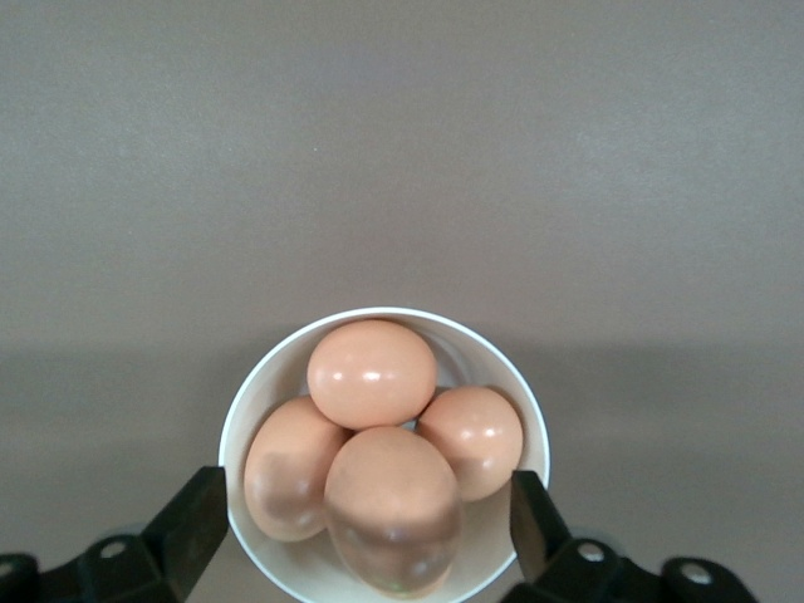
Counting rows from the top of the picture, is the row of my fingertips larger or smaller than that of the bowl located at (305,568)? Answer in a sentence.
The row number is smaller for the fingertips.
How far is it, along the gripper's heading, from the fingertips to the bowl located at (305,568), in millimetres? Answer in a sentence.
The axial distance from the jaws to the bowl located at (305,568) is 15 millimetres.
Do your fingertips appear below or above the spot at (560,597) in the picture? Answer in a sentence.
The fingertips appear above the spot at (560,597) in the picture.
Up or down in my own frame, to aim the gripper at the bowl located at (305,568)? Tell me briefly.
You'd move down.
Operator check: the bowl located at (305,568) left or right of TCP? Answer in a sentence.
Compared with the jaws, the bowl located at (305,568) is off to the left.
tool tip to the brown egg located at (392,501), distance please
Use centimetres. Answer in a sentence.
The brown egg located at (392,501) is located 1.7 centimetres from the end effector's fingertips.
